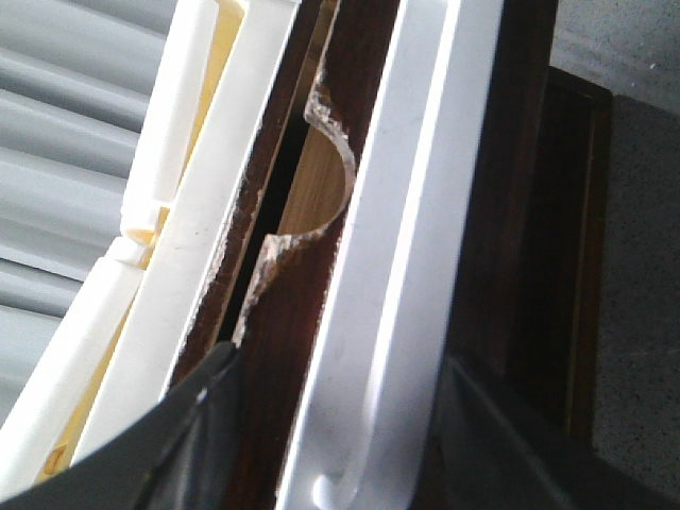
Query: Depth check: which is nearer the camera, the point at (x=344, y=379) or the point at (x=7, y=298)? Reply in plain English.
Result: Of the two, the point at (x=344, y=379) and the point at (x=7, y=298), the one nearest the camera is the point at (x=344, y=379).
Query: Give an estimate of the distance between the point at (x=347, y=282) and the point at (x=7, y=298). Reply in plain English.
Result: Straight-line distance, the point at (x=347, y=282) to the point at (x=7, y=298): 71.7 cm.
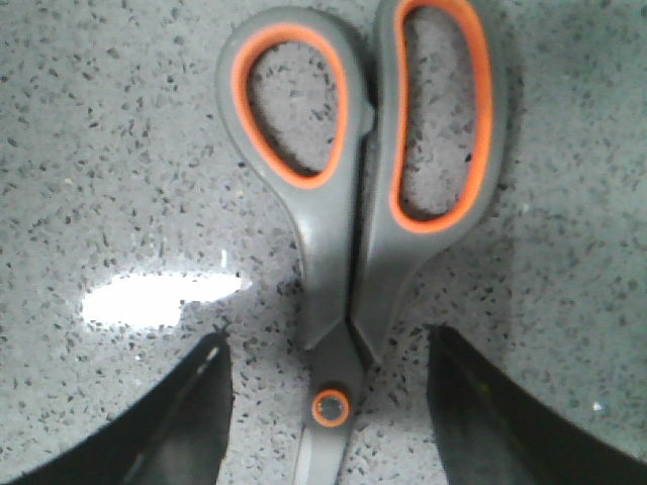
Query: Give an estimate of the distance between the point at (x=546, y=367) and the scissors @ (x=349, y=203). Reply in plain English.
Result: Straight-line distance, the point at (x=546, y=367) to the scissors @ (x=349, y=203): 7.6 cm.
